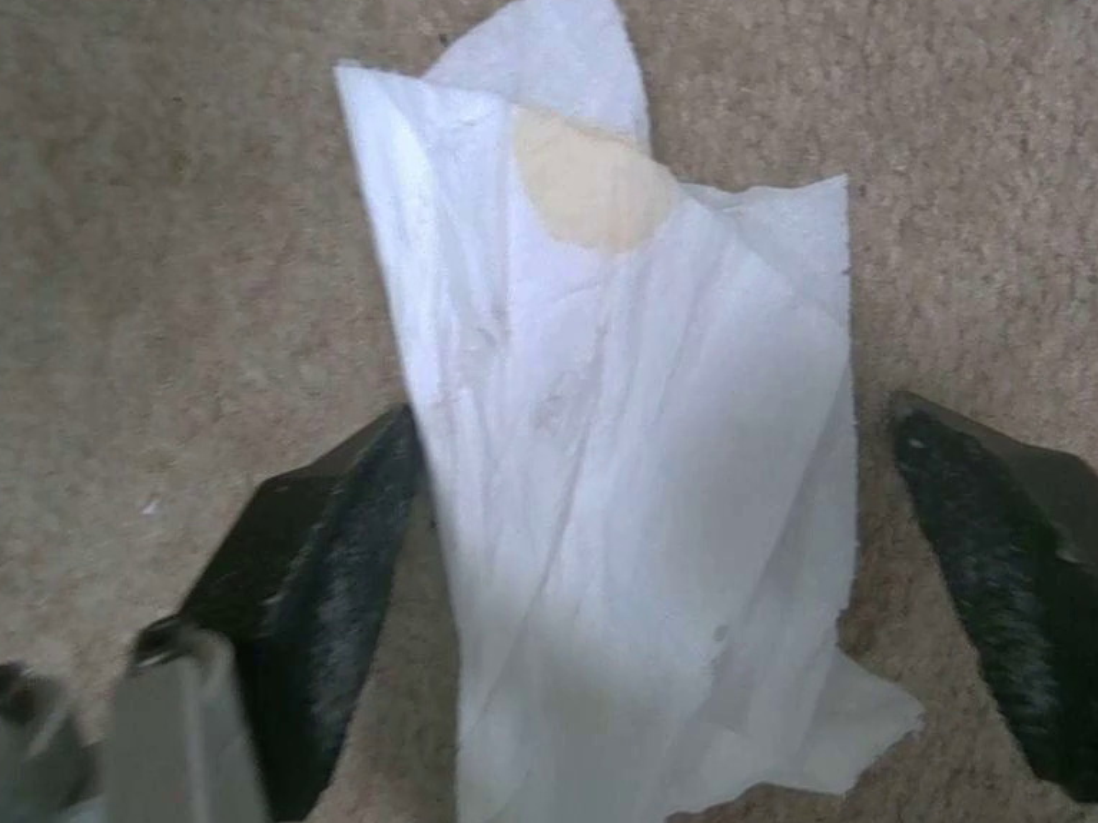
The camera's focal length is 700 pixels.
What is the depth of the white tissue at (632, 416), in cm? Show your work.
Physical span ≈ 8.0 cm
Edge pixels: (424, 449), (851, 382)
Apparent span = √((851 − 424)² + (449 − 382)²) = 432 px
Depth = focal length × physical span ÷ apparent span = 700 × 8.0 ÷ 432 = 13.0 cm
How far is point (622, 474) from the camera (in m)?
0.126
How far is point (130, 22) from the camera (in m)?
0.134
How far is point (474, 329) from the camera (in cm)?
13.1
